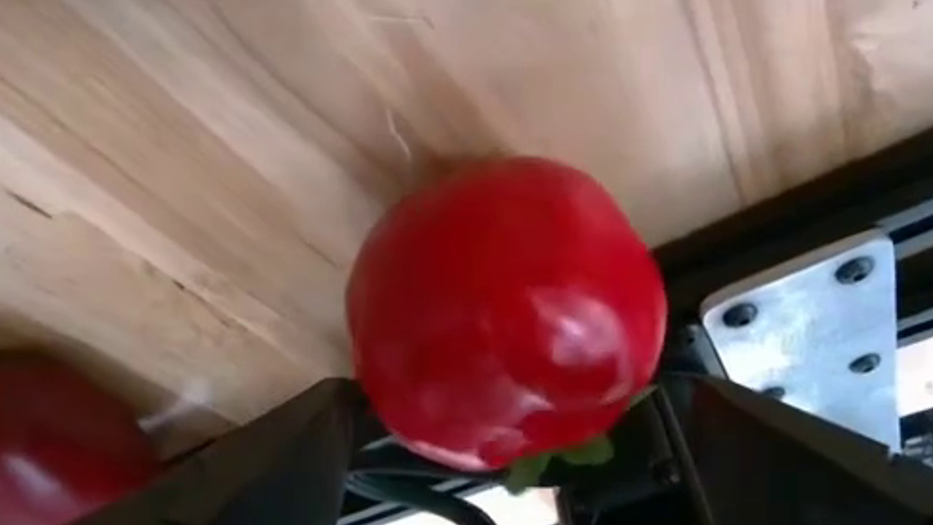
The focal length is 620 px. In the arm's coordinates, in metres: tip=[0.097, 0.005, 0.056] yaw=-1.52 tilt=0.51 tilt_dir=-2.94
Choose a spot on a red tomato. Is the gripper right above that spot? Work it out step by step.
Red tomato: at (506, 289)
Going straight down, the gripper lands at: (492, 165)
Gap right in the picture ~ -0.003 m
Gap up in the picture ~ 0.013 m (measured in the arm's xy plane; from this camera angle, the point appears below the landing spot)
Picture right, in the arm's axes = (cos(yaw), sin(yaw)) = (cos(-1.52), sin(-1.52)) = (0.051, -0.999)
Picture up, in the arm's axes = (-sin(yaw), cos(yaw)) = (0.999, 0.051)
Move = gap right * picture right + gap up * picture up = -0.003 * (0.051, -0.999) + 0.013 * (0.999, 0.051) = (0.013, 0.004) m
New position = tip + move = (0.097, 0.005) + (0.013, 0.004) = (0.110, 0.009) m
Distance to move = sqrt(0.013**2 + 0.004**2) = 0.014 m
Lined up (within 0.02 m)? 0.014 < 0.02, so yes
